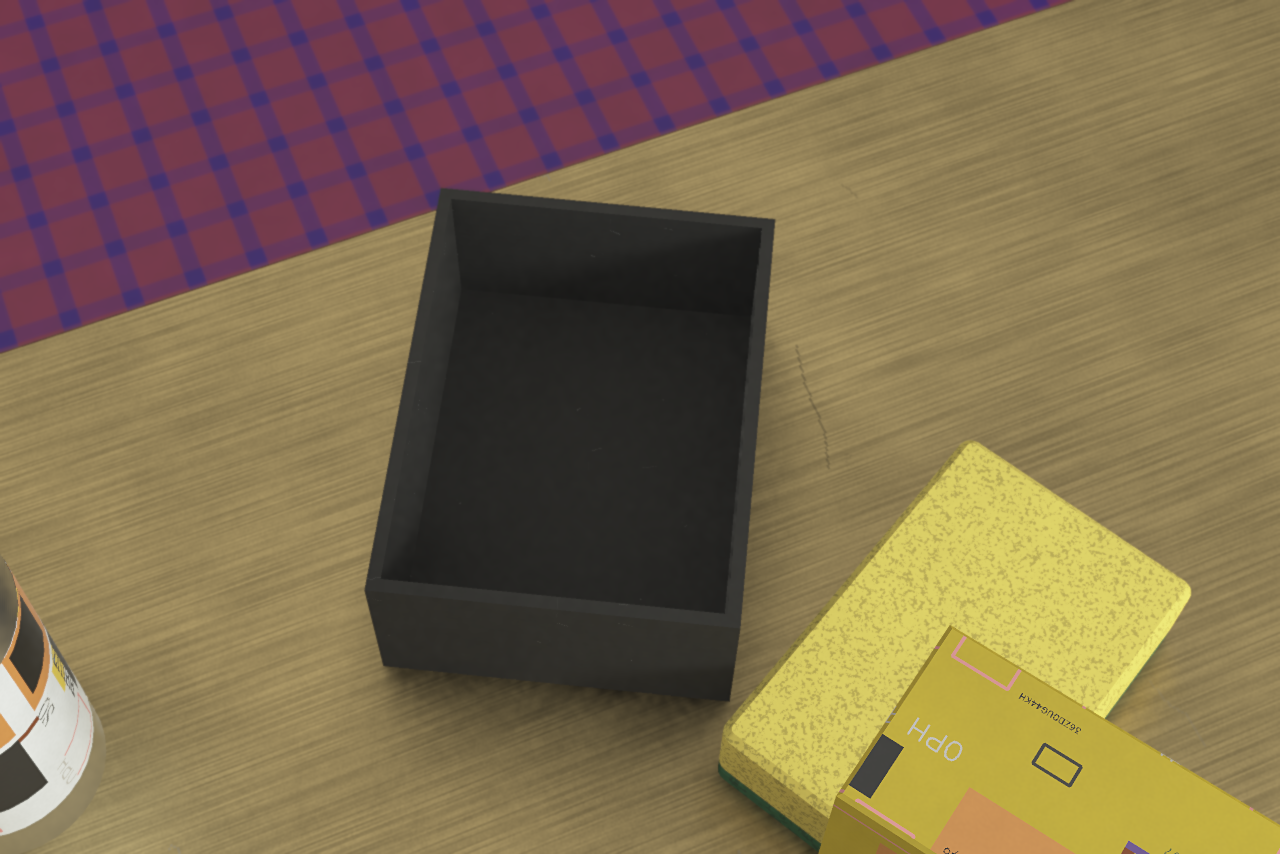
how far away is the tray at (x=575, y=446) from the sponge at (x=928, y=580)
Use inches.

4.2

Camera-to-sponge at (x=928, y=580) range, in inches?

19.7

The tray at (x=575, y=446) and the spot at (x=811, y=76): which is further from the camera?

spot at (x=811, y=76)

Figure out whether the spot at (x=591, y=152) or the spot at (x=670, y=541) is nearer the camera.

spot at (x=670, y=541)

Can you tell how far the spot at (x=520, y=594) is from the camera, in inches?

18.8

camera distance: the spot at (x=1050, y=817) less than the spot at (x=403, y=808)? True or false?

True.

